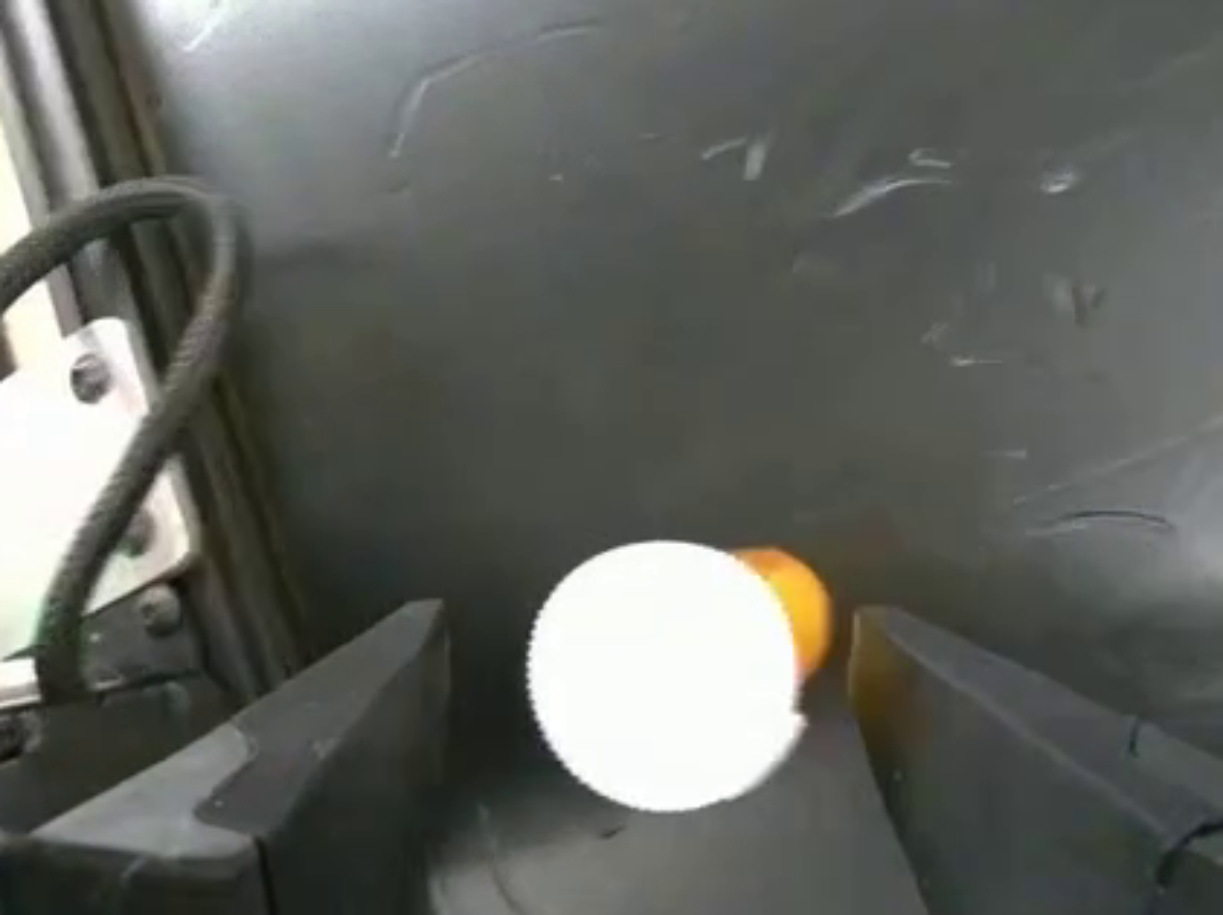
To fit around the white cap at (663, 678), the fingers should spread 3.0 centimetres.
The white cap at (663, 678) sits 10.4 centimetres from the camera.
